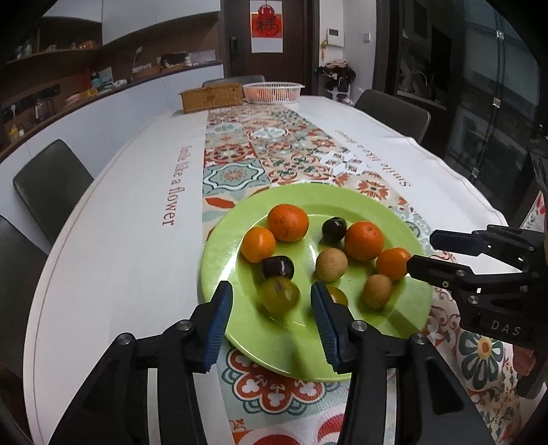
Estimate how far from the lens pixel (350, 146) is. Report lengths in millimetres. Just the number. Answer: 409
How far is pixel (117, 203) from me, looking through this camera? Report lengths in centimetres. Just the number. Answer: 28.4
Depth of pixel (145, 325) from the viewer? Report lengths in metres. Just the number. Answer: 0.151
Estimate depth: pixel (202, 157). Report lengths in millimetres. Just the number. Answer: 376
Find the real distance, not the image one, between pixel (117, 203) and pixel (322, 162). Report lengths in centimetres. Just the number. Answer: 36.2
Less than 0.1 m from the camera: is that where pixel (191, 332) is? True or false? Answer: true
